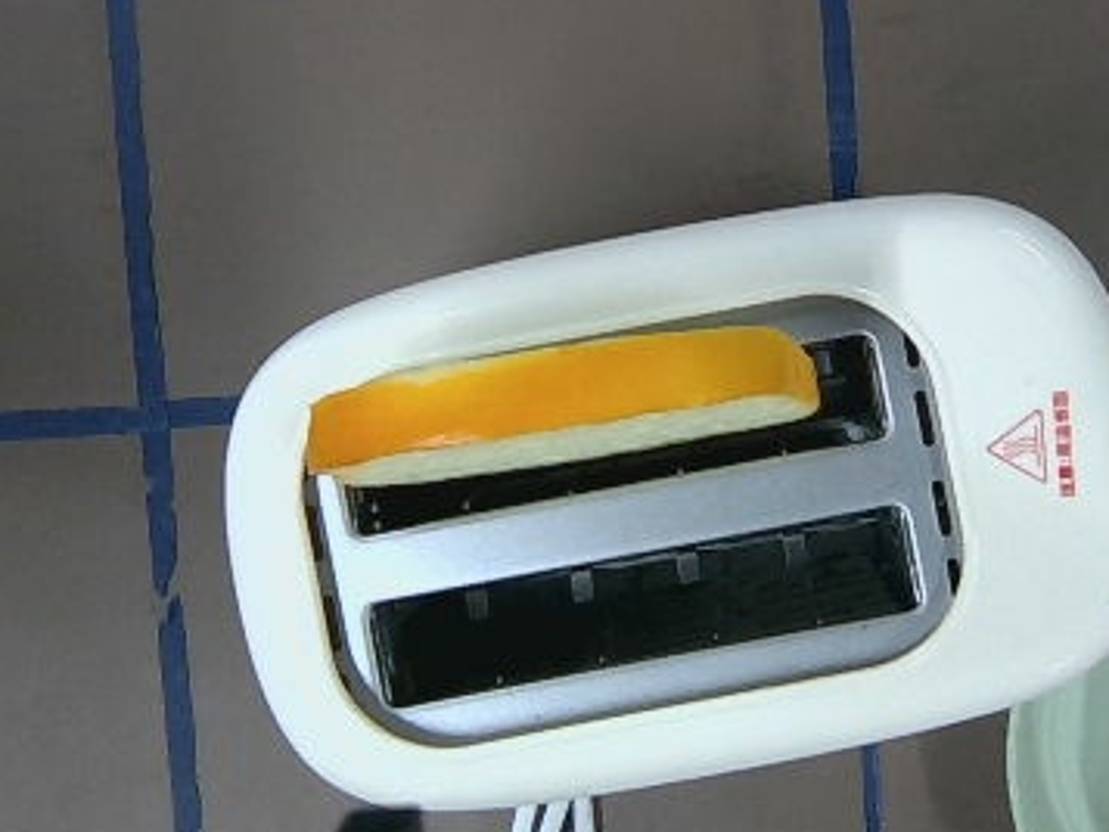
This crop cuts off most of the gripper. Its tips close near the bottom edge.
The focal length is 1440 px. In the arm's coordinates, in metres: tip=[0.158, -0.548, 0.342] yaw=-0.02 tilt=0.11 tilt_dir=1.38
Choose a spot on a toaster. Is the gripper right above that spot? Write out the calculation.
Toaster: at (899, 563)
Going straight down, the gripper lands at: (786, 536)
Error right in the image ~ 0.027 m
Error up in the image ~ -0.005 m
Image right, in the arm's axes = (cos(yaw), sin(yaw)) = (cos(-0.02), sin(-0.02)) = (1.000, -0.020)
Image up, in the arm's axes = (-sin(yaw), cos(yaw)) = (0.020, 1.000)
Move = error right * image right + error up * image up = 0.027 * (1.000, -0.020) + (-0.005) * (0.020, 1.000) = (0.027, -0.006) m
New position = tip + move = (0.158, -0.548) + (0.027, -0.006) = (0.185, -0.554) m
Distance to move = sqrt(0.027**2 + (-0.006)**2) = 0.028 m
Lined up (within 0.02 m)? 0.028 >= 0.02, so no
